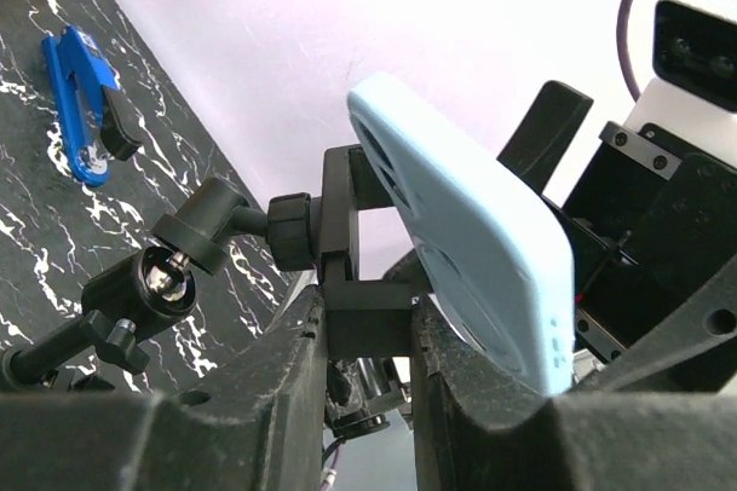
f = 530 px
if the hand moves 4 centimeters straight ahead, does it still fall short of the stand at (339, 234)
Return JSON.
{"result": false}
